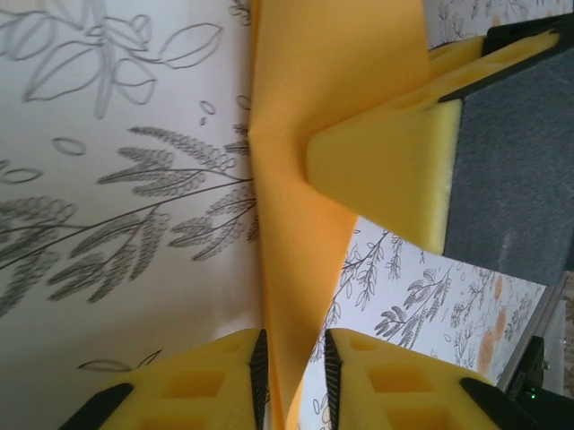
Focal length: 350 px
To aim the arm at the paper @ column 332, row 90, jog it 1.0 centimeters right and 6.1 centimeters up.
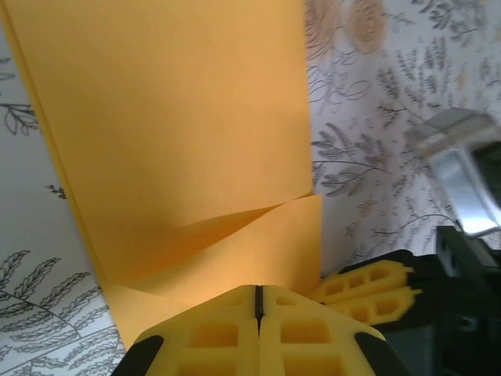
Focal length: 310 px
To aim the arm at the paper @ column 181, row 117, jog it 2.6 centimeters left and 4.9 centimeters up.
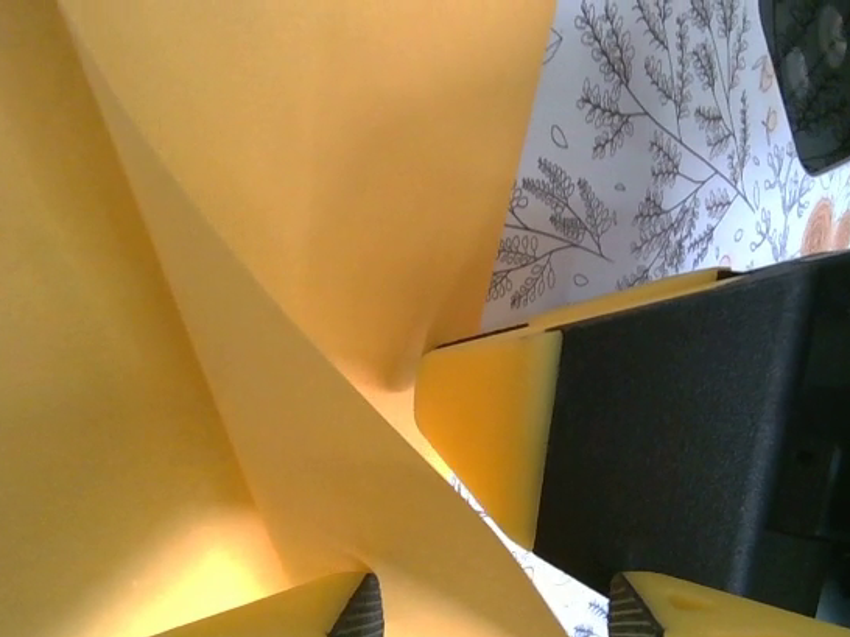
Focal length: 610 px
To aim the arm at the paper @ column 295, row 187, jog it 3.3 centimeters left and 5.6 centimeters up.
